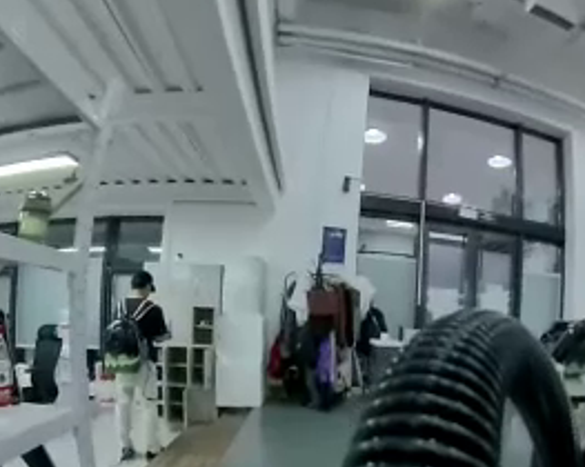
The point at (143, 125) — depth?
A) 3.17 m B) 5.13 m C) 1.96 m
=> A
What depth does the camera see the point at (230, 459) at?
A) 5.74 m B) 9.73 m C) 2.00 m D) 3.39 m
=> C
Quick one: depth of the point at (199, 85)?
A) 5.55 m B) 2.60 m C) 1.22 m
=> B
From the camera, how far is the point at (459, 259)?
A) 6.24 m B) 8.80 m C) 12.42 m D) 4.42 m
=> D
